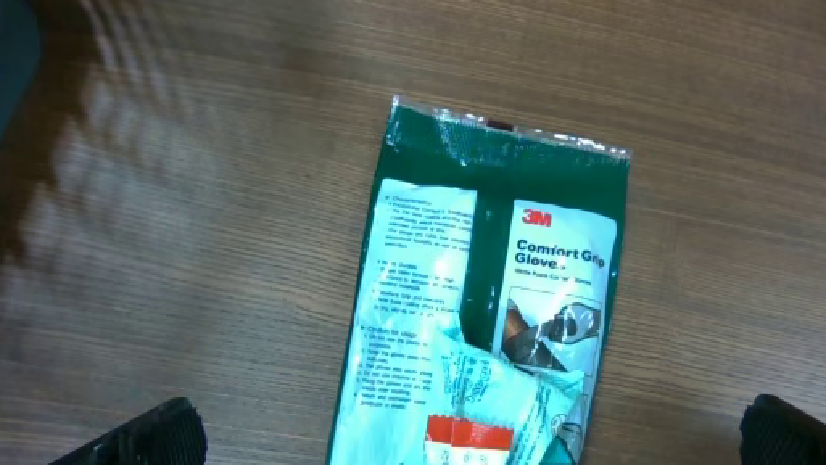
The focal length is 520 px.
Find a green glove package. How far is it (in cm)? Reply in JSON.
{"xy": [487, 280], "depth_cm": 26.8}
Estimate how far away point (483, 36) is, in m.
0.30
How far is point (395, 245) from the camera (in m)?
0.27
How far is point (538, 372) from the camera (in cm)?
26.1
